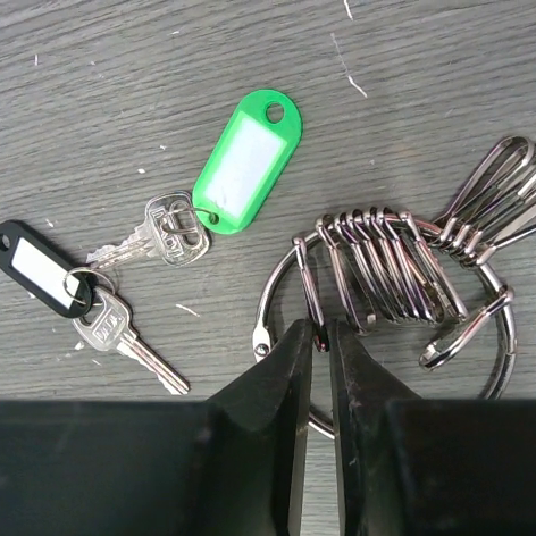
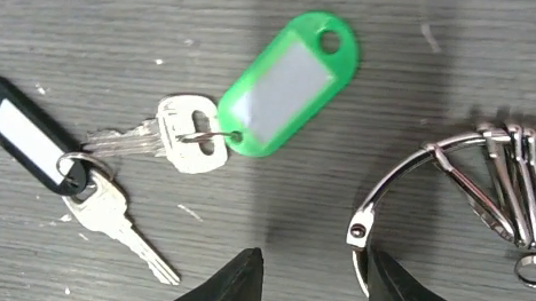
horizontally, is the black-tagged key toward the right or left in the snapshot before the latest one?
Left.
